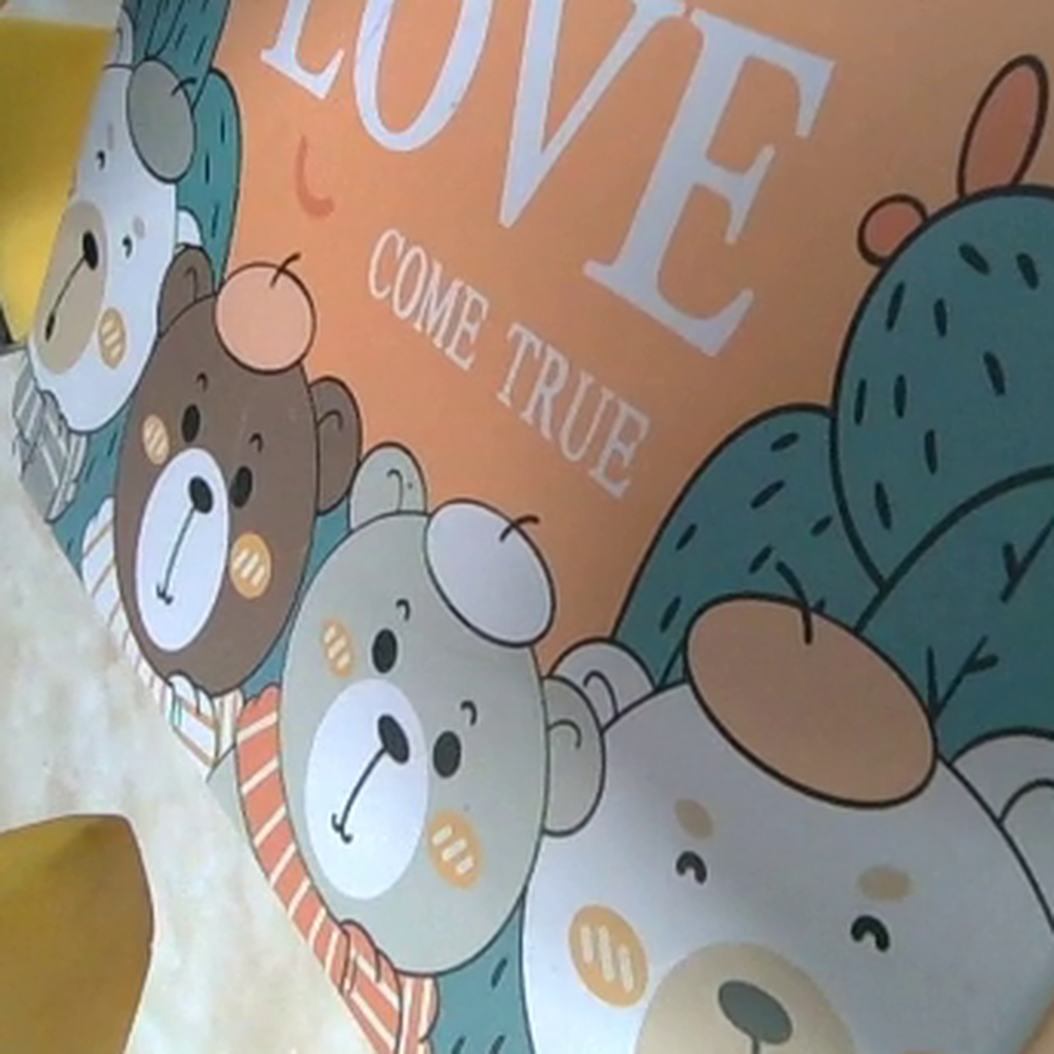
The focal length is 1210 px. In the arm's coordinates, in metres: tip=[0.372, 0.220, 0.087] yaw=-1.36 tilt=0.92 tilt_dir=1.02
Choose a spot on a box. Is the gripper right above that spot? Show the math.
Box: at (812, 290)
Where the gripper would land: (679, 871)
Error right in the picture ≈ 0.015 m
Error up in the picture ≈ 0.044 m
Picture right, in the arm's axes = (cos(yaw), sin(yaw)) = (cos(-1.36), sin(-1.36)) = (0.209, -0.978)
Picture up, in the arm's axes = (-sin(yaw), cos(yaw)) = (0.978, 0.209)
Move = error right × picture right + error up × picture up = 0.015 × (0.209, -0.978) + 0.044 × (0.978, 0.209) = (0.046, -0.005) m
Target = tip + move = (0.372, 0.220) + (0.046, -0.005) = (0.418, 0.215) m
Length of the move = √(0.046² + (-0.005)²) = 0.046 m
Lined up (within 0.02 m)? 0.046 ≥ 0.02, so no
